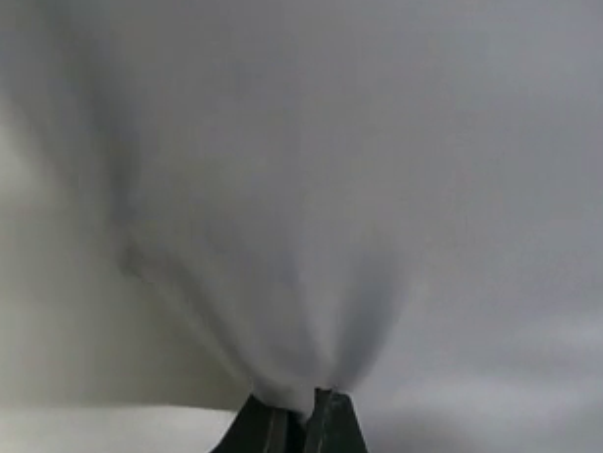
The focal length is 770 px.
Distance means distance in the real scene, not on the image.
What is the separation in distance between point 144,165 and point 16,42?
0.088 ft

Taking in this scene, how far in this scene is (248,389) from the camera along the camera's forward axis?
0.147 metres

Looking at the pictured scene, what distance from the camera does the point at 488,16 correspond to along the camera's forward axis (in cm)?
14.1

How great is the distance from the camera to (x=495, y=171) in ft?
0.508

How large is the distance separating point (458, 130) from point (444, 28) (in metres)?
0.019

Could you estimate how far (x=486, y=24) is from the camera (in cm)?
14.2

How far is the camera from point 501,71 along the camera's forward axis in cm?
14.6

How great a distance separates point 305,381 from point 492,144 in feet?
0.197

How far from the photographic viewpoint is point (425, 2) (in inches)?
5.37

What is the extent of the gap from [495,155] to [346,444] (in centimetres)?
7.1

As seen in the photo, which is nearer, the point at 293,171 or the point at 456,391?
the point at 293,171

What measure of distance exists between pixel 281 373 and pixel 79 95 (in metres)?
0.064

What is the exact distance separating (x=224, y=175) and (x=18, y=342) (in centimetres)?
4.4

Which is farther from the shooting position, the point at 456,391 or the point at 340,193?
the point at 456,391

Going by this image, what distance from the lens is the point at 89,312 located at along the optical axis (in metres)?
0.129

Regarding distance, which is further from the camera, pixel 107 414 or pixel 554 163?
pixel 554 163

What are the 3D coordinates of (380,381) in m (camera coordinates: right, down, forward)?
(0.017, 0.034, 0.165)

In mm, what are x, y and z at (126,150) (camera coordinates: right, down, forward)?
(-28, -12, 127)

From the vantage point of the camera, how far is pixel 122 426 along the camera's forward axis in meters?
0.138

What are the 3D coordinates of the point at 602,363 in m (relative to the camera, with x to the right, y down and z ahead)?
(0.074, 0.034, 0.184)

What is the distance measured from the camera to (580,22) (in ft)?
0.486

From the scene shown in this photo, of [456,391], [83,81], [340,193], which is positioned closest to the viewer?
[83,81]

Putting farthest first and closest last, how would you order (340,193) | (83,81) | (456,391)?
(456,391) → (340,193) → (83,81)
